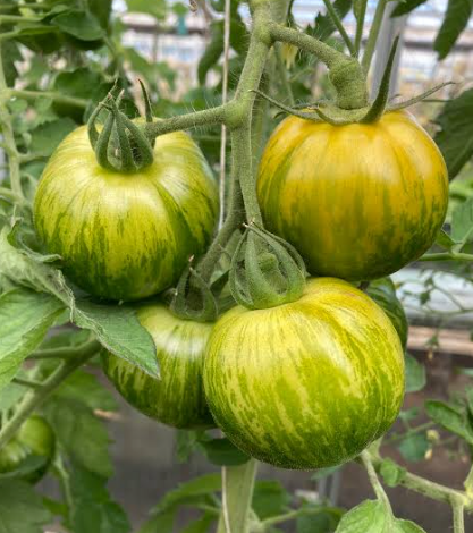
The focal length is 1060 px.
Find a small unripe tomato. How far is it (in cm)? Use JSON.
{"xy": [353, 193], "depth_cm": 33.4}
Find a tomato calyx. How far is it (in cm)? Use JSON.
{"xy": [120, 137], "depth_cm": 34.4}
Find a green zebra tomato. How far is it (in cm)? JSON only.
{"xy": [305, 375], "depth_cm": 31.8}
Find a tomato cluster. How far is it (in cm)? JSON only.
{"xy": [272, 350], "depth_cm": 32.0}
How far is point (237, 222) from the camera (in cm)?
36.7
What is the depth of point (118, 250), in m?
0.356
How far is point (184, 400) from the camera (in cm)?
37.0
